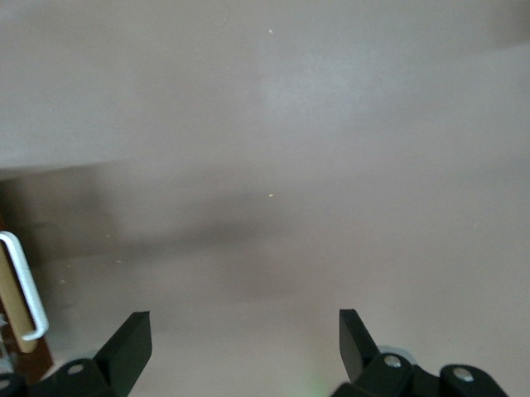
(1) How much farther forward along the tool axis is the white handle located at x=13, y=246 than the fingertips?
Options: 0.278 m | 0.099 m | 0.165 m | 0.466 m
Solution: 0.278 m
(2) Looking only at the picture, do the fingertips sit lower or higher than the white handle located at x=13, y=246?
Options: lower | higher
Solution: lower
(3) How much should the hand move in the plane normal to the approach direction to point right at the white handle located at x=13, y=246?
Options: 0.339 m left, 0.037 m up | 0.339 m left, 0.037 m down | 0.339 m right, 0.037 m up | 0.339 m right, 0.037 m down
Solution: 0.339 m left, 0.037 m down
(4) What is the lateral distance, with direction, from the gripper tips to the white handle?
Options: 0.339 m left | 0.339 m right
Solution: 0.339 m left
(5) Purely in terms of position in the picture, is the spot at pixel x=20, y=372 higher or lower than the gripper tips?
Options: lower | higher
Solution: lower
